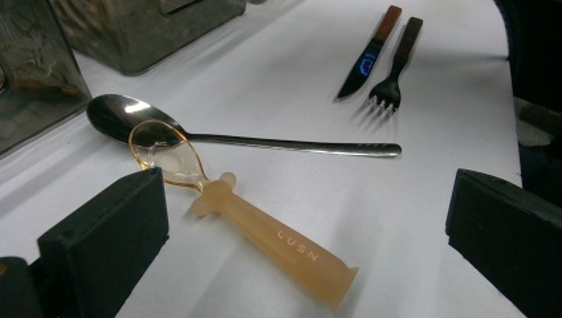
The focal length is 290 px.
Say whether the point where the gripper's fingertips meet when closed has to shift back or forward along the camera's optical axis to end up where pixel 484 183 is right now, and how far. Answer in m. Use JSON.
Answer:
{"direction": "back", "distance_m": 0.039}

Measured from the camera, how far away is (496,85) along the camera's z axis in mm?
264

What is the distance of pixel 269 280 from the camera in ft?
0.418

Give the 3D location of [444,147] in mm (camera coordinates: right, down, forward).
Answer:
(115, -8, 201)

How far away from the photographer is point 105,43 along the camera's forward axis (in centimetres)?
18.9

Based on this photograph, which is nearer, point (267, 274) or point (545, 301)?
point (545, 301)

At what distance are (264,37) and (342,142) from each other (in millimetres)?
137

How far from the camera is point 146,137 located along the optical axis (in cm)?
15.4

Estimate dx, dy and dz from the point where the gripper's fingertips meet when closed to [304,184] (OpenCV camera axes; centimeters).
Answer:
(0.3, 0.7, 5.0)

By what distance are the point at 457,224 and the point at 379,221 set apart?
0.076 meters

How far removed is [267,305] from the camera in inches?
4.75

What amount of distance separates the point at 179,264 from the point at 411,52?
28.1 centimetres

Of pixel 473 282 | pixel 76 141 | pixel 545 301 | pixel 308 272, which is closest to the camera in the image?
pixel 545 301

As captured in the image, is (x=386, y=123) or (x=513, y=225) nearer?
(x=513, y=225)

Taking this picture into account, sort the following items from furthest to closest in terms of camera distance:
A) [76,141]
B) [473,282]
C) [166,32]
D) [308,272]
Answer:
[166,32] → [76,141] → [473,282] → [308,272]

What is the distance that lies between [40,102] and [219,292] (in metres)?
0.136

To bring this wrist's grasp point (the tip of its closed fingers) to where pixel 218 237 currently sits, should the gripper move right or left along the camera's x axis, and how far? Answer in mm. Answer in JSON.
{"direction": "left", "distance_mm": 40}

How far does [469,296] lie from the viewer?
0.443ft

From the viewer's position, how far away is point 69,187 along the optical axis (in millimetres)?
143

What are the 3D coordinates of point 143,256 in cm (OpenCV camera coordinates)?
(-3.6, 2.6, 7.6)

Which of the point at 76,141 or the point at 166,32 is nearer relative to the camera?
the point at 76,141

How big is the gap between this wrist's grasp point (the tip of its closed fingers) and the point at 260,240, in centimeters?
3.7

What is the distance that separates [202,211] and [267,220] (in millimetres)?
32

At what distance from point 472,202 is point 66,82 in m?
0.197

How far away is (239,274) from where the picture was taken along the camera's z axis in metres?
0.127

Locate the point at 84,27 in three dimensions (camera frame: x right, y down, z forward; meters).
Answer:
(-0.130, -0.087, 0.188)

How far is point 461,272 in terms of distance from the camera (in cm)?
14.2
